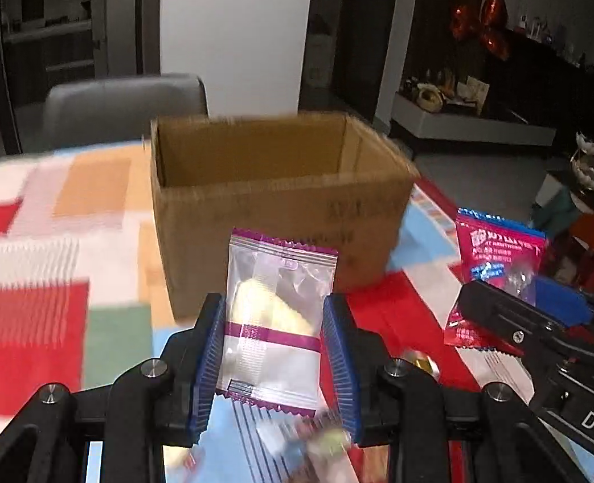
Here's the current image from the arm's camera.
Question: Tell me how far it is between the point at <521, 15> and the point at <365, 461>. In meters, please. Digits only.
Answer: 3.466

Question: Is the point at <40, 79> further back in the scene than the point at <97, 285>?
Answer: yes

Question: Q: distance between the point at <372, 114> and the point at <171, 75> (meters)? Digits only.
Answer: 2.515

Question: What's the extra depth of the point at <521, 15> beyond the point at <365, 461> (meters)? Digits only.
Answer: 1.893

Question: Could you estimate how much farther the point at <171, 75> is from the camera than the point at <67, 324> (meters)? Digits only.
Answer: 0.351

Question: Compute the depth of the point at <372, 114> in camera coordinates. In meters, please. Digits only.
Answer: 2.865

